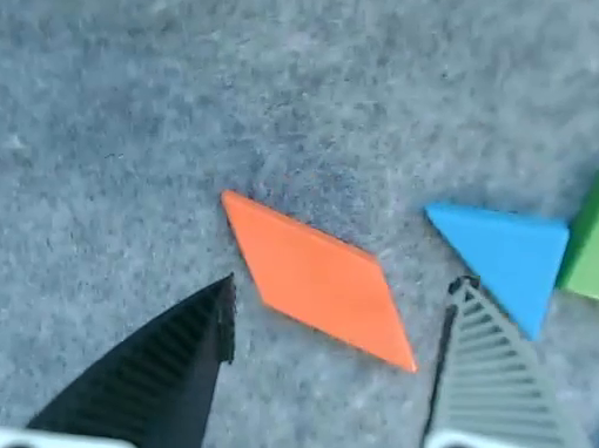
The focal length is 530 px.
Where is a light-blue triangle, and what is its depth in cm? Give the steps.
Pixel: (515, 251)
Edge pixels: (477, 274), (545, 220)
Size in pixels = sqrt((545 - 477)^2 + (274 - 220)^2) = 87 px
True size: about 2.2 cm
Distance = focal length * true size / size in pixels = 530 * 2.2 / 87 = 13.4 cm
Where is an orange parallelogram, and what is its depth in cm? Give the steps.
Pixel: (321, 280)
Edge pixels: (301, 322), (338, 241)
Size in pixels = sqrt((338 - 301)^2 + (322 - 241)^2) = 89 px
True size: about 2.6 cm
Distance = focal length * true size / size in pixels = 530 * 2.6 / 89 = 15.5 cm
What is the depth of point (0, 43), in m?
0.152
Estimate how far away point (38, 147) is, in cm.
15.9
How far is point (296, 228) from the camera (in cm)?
14.5
